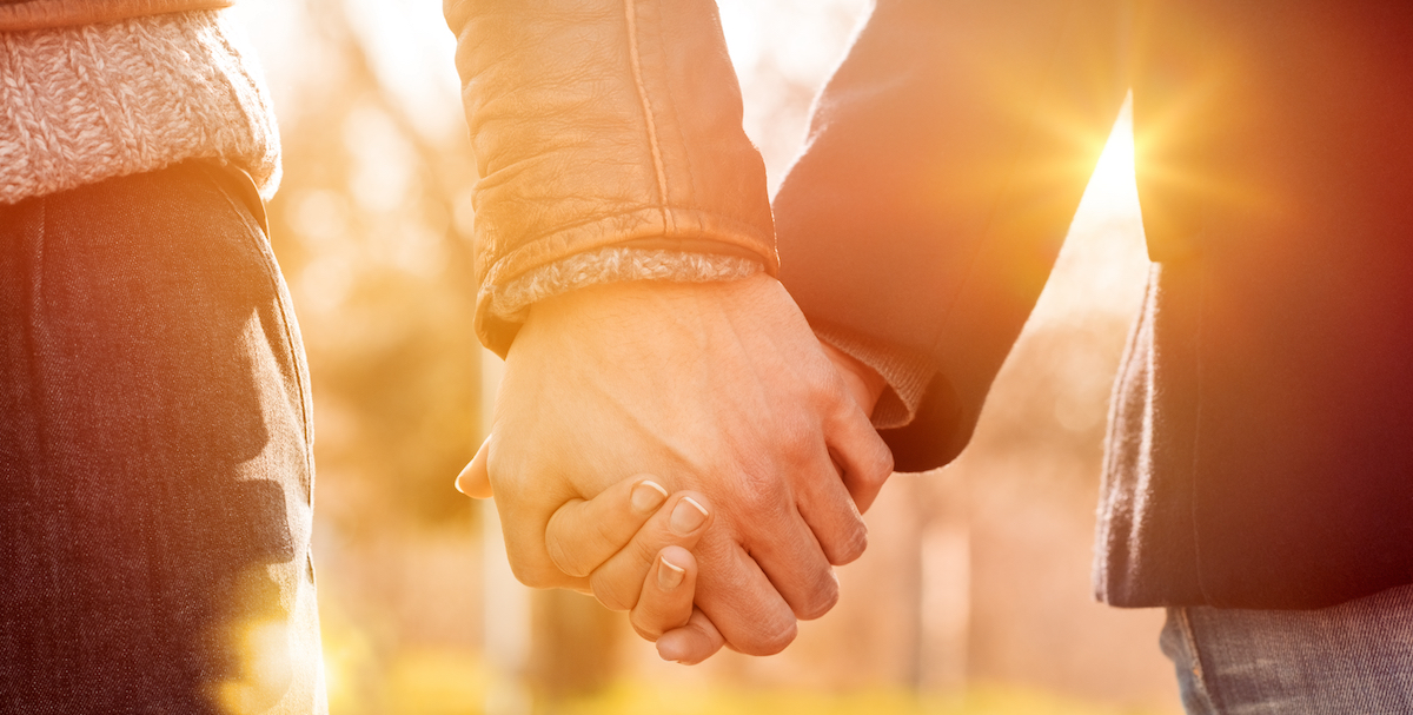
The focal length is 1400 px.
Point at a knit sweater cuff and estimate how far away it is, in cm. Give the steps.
Location: (615, 271)
Opposite edges: (493, 295), (758, 260)
Span in the image = sqrt((758 - 493)**2 + (295 - 260)**2) = 267 px
Physical span ~ 9.3 cm
Depth = focal length * physical span / span in the image = 1400 * 9.3 / 267 = 48.8 cm
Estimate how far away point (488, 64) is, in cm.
50.6
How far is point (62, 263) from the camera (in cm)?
43.5
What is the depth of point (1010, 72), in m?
0.570
